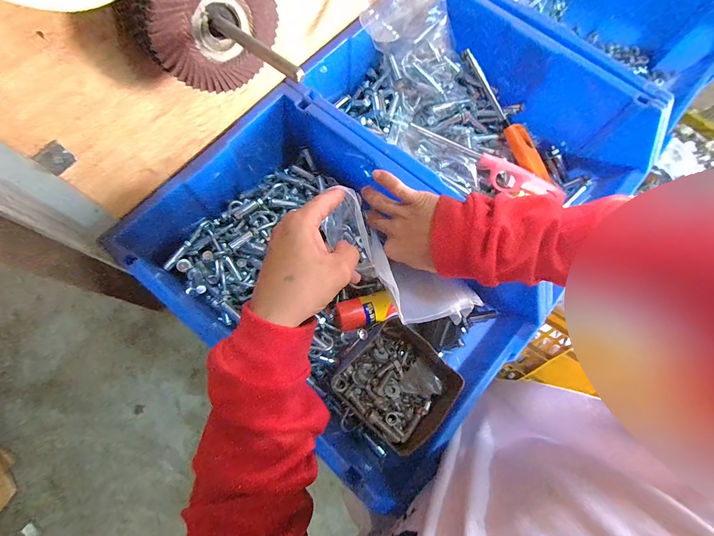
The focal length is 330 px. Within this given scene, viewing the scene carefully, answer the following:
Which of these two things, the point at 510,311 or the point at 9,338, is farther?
the point at 9,338

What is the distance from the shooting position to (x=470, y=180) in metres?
0.518

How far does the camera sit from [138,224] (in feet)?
1.273

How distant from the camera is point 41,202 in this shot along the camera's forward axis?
285 millimetres

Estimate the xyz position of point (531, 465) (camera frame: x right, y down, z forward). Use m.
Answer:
(0.156, 0.176, 0.289)

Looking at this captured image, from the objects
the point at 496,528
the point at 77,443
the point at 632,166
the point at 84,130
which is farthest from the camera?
the point at 77,443

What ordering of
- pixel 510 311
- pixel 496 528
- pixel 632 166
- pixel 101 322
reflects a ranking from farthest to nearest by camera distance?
pixel 101 322 > pixel 632 166 > pixel 510 311 > pixel 496 528

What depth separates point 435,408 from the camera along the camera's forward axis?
399mm

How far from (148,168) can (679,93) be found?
34.93 inches

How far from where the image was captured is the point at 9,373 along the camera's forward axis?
4.243ft

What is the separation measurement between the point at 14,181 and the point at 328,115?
308 millimetres

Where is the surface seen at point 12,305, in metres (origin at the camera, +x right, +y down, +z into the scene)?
(-1.414, 0.156, 1.307)

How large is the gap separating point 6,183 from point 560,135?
674mm

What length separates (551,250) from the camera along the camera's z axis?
0.296 metres

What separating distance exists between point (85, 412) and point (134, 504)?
1.346 feet

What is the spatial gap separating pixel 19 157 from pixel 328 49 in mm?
361

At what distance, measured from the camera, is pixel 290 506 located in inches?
11.60

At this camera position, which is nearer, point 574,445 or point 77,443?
point 574,445

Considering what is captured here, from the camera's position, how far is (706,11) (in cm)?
54.8

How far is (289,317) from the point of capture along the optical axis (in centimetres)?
25.2

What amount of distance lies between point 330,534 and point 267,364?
4.910 ft

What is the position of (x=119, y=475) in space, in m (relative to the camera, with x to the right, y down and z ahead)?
(-0.937, 0.820, 1.241)

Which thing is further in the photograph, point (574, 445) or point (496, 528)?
point (574, 445)
